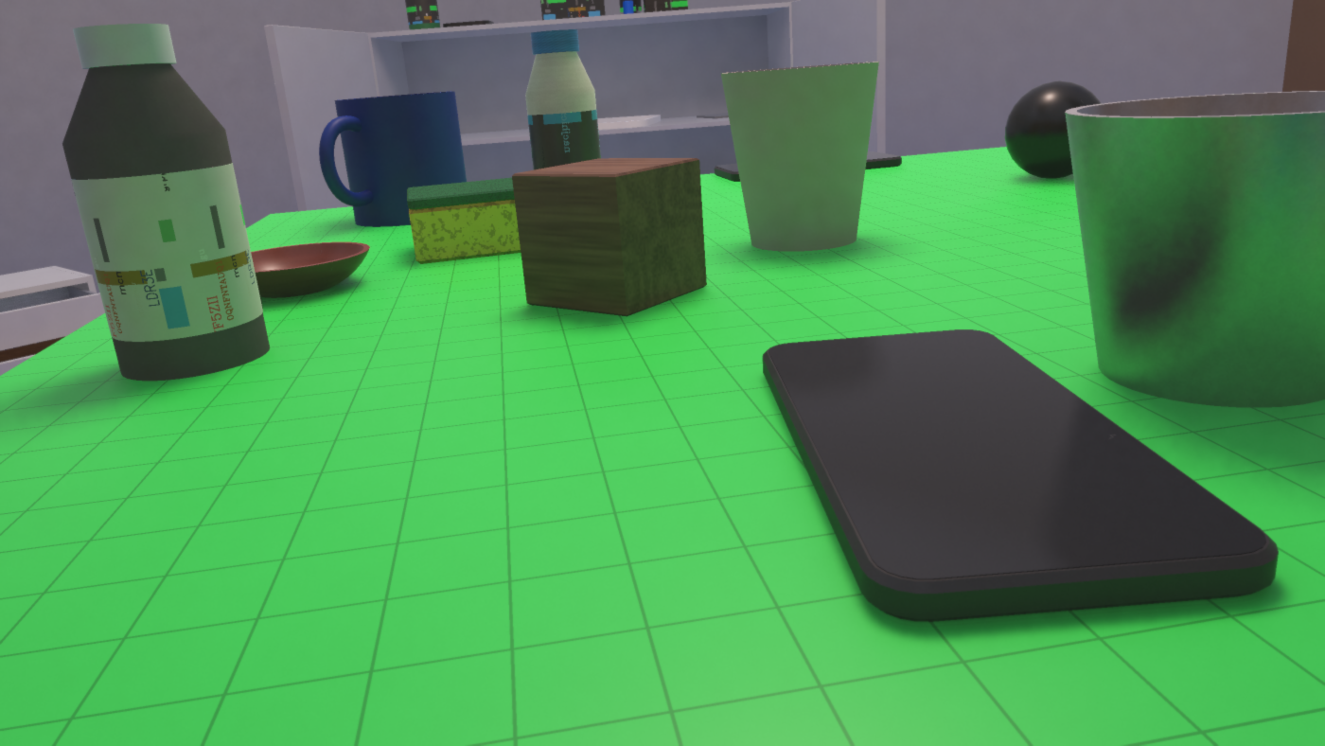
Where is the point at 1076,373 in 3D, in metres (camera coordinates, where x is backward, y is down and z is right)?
(-0.284, 0.000, 0.123)

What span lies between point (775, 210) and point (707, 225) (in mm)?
109

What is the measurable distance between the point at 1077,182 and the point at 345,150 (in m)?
0.560

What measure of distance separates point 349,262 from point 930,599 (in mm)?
382

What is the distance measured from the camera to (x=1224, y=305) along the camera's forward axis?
0.786 ft

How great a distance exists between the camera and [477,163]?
7.208ft

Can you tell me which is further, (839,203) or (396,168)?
(396,168)

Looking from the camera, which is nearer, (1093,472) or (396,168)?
(1093,472)

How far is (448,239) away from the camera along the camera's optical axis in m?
0.536

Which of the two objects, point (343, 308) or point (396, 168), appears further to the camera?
point (396, 168)

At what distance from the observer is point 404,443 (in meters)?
0.269

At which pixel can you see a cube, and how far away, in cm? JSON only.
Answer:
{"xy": [610, 233], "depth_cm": 38.0}

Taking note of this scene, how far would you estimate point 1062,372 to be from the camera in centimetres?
28.6

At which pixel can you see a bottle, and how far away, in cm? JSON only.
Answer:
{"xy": [560, 102], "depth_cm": 59.9}

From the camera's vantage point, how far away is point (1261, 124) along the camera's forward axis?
0.218 m

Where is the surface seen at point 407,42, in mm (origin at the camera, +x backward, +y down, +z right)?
(-2111, -732, -564)

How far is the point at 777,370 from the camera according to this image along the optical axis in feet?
0.923

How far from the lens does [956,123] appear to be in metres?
3.495

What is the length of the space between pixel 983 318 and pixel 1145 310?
0.313ft
